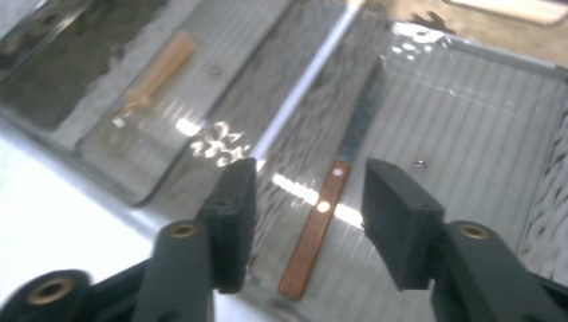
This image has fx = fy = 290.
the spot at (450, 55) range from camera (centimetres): 24.6
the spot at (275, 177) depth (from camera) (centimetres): 17.4
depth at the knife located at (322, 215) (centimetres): 20.6
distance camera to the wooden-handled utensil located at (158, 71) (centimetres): 26.5
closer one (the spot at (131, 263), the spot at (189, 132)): spot at (131, 263)
